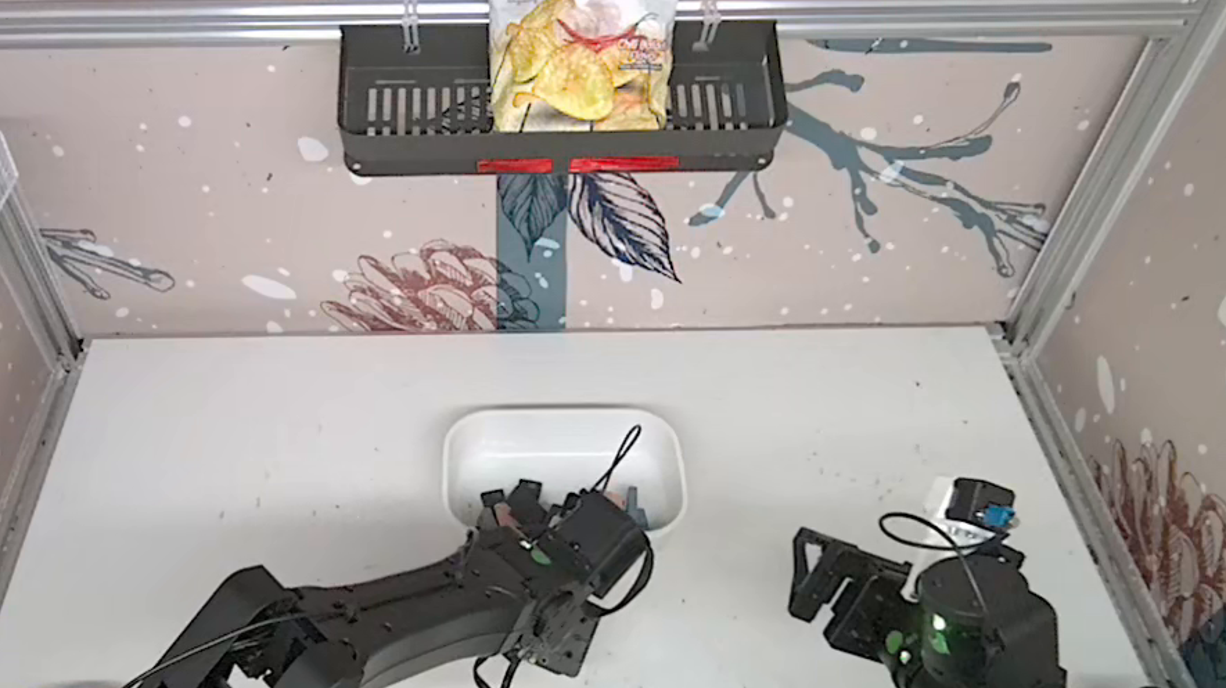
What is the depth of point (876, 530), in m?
0.614
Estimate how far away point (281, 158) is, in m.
1.094
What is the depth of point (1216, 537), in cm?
95.7
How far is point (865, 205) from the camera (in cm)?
117.6
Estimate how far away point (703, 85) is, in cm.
95.7
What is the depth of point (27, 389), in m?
1.227
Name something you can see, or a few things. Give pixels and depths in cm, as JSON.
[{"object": "black eraser", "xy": [528, 501], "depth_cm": 103.5}]
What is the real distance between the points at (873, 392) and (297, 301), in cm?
70.5
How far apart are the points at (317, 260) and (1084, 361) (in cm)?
91.2
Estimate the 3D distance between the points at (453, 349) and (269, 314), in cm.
23.4
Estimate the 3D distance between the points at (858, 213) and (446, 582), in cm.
79.6
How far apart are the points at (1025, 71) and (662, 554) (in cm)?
62.8
